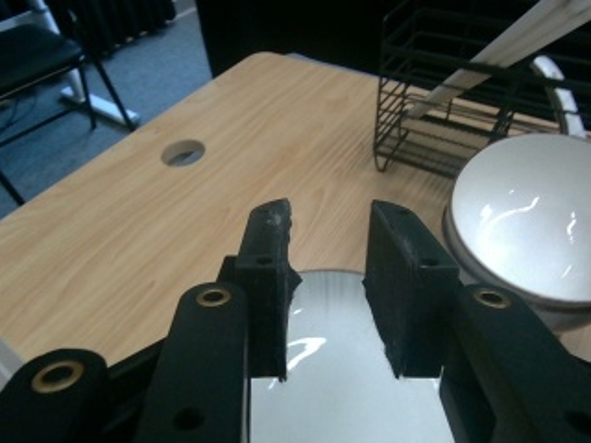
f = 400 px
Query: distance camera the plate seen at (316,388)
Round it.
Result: 25 cm
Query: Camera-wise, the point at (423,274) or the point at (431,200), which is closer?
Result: the point at (423,274)
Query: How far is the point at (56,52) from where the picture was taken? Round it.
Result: 114 cm
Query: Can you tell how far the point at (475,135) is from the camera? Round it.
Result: 43 cm
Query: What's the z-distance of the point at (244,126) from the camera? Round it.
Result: 48 cm
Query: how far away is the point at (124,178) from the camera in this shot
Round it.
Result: 42 cm
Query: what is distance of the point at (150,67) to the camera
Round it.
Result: 198 cm
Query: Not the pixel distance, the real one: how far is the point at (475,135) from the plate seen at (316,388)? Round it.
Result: 32 cm
